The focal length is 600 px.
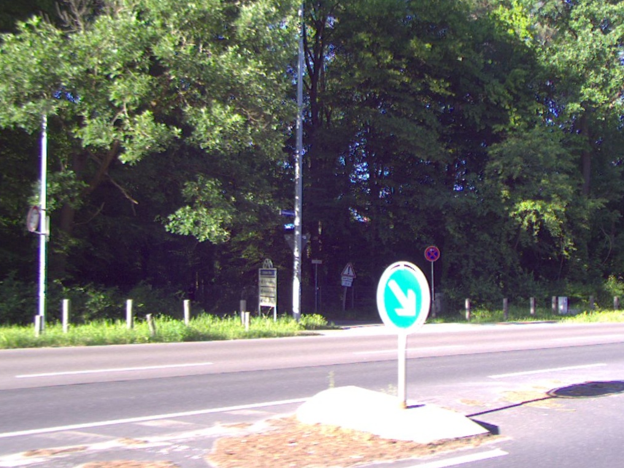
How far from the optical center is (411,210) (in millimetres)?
27916

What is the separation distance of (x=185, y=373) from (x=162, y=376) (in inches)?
19.4

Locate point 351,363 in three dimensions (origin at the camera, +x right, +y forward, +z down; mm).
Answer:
(622, 9536, 1976)

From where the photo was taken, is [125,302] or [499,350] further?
[125,302]

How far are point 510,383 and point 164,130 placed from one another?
8399mm

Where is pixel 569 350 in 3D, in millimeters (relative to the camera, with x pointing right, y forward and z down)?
(5019, 11858, 2193)

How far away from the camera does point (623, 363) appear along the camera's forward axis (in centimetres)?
1022

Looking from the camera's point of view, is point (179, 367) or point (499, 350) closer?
point (179, 367)

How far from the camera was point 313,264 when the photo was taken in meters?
30.1

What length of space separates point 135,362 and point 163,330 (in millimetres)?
4176

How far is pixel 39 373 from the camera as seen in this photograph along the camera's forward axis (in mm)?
8028

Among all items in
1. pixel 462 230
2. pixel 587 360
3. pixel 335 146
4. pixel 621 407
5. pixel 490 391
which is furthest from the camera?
pixel 335 146

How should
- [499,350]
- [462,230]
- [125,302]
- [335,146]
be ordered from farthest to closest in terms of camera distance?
[335,146], [462,230], [125,302], [499,350]

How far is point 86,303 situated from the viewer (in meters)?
17.4

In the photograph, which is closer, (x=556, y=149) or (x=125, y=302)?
(x=125, y=302)

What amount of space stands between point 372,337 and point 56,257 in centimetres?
1098

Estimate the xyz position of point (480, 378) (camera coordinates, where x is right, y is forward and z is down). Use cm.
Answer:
(236, 847, 195)

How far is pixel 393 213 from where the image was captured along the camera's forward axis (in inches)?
1341

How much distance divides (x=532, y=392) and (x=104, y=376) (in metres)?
5.50

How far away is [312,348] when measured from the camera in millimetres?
11235

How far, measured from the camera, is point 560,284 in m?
29.2

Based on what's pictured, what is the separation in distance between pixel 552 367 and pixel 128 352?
694cm

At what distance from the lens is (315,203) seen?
30.9 meters
